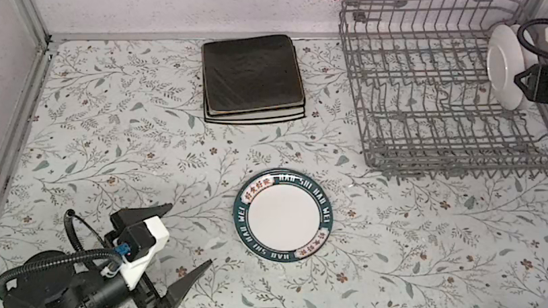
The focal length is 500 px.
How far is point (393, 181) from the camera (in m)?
0.961
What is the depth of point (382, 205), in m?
0.951
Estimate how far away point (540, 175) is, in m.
0.981
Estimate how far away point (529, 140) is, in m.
1.038
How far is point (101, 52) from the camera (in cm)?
121.3
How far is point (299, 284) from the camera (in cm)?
85.8
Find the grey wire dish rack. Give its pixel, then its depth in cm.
(419, 68), 118.0 cm
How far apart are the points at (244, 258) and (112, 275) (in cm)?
35.8
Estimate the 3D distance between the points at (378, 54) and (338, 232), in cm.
47.2
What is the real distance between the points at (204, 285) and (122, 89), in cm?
48.8
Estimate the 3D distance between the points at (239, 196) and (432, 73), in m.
0.550
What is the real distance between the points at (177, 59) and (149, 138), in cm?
23.3
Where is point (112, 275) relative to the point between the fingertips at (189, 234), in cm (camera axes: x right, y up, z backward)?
-7.3, -1.4, 10.9
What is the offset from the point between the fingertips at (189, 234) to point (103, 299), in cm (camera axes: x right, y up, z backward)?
-8.7, -4.8, 9.4
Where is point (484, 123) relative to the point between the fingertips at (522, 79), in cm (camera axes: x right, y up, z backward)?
-2.0, -9.4, -11.6
